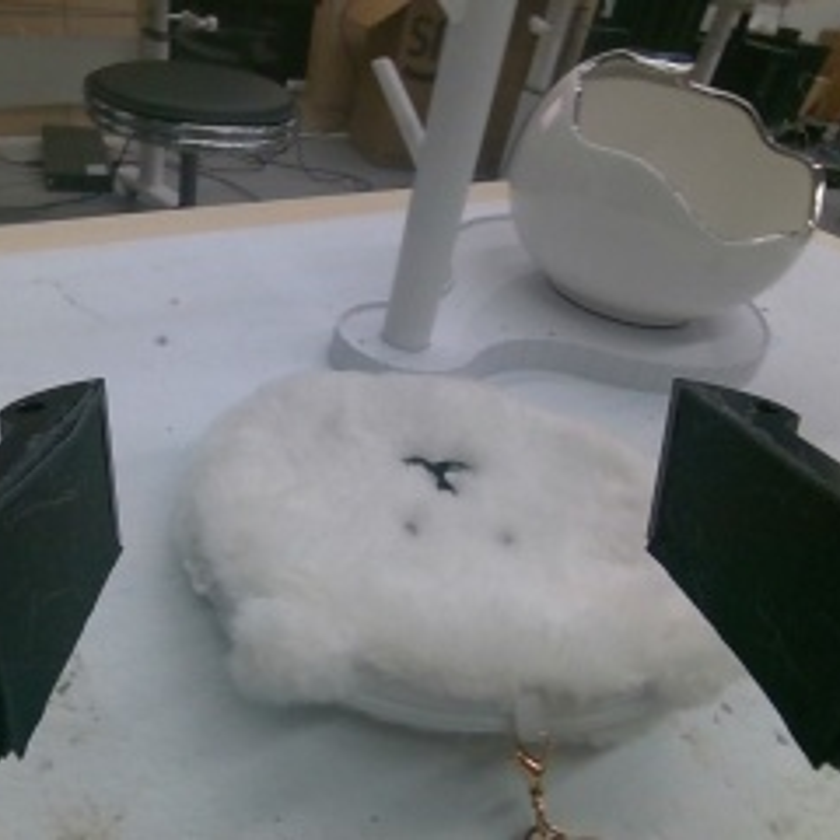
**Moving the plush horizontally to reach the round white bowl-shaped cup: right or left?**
right

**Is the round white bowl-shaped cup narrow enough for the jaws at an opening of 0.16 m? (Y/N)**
Y.

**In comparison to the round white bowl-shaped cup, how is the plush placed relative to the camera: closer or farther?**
closer

